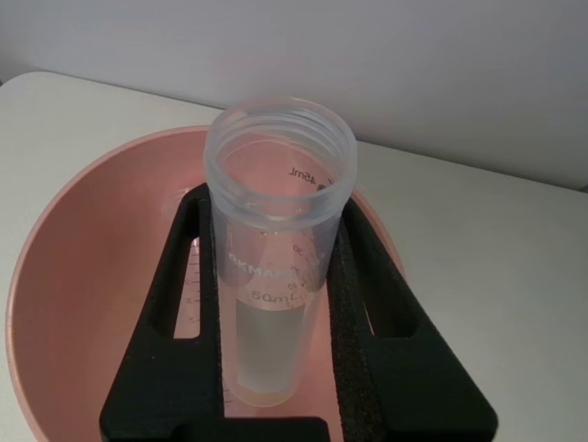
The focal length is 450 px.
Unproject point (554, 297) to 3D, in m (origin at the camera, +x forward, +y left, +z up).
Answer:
(0.281, -0.148, -0.043)

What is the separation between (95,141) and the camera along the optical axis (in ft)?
0.871

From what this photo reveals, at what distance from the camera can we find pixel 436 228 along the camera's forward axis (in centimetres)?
28.5

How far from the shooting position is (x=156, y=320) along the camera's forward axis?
82 mm

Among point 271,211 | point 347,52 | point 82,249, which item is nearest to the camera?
point 271,211

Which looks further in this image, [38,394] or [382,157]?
[382,157]

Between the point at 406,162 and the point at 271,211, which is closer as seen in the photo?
the point at 271,211

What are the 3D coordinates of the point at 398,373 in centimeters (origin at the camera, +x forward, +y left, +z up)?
(7.4, -1.6, -2.4)

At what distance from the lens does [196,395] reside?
0.223ft

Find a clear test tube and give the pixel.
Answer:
(277, 175)

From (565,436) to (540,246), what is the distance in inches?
4.08

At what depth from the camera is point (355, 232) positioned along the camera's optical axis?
112 mm

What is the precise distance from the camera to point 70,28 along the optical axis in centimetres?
23.9

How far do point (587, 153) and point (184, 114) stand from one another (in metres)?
0.243

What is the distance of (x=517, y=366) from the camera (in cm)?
26.0

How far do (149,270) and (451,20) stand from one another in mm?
185

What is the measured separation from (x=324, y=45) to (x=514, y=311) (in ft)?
0.594

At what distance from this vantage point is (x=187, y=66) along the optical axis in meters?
0.257

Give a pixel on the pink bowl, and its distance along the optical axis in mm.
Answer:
(67, 302), 181 mm
